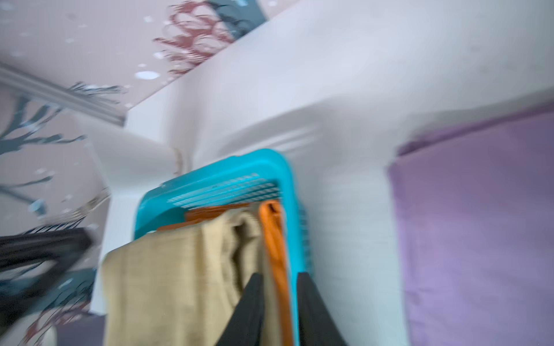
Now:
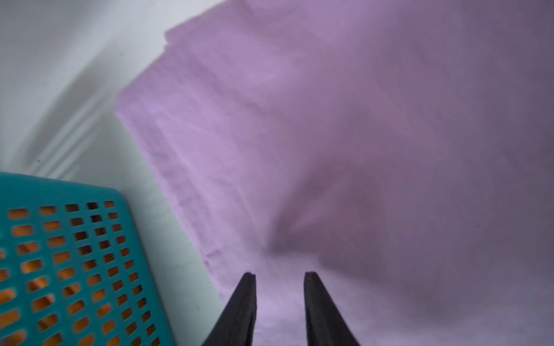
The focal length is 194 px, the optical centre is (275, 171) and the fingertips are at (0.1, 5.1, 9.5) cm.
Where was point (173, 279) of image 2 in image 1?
[332, 287]
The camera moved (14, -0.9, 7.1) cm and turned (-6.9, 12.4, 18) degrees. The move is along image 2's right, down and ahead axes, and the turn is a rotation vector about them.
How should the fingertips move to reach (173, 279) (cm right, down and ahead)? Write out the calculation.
Match in image 1: (332, 287)
Lens distortion: small
Corrected for the turn = (332, 287) rotated by (6.9, -12.4, -18) degrees = (313, 238)
Parallax in x = 313 - 173 = 140 px
Pixels from centre = 313 - 275 = 38 px
Depth = (focal length · move right - pixels from centre · move ahead) / parallax = (194 · 14 - 38 · 7.1) / 140 = (2716 - 269.8) / 140 = 2446.2 / 140 = 17.5 cm
Right of the camera ≈ -9.2 cm
Down from the camera ≈ 9.1 cm
Offset = (right, down, depth) - fingertips = (-9.2, 9.1, 17.5) - (0.1, 5.1, 9.5) = (-9.3, 4.0, 8.0) cm
Would closing now pinch that exact spot? no
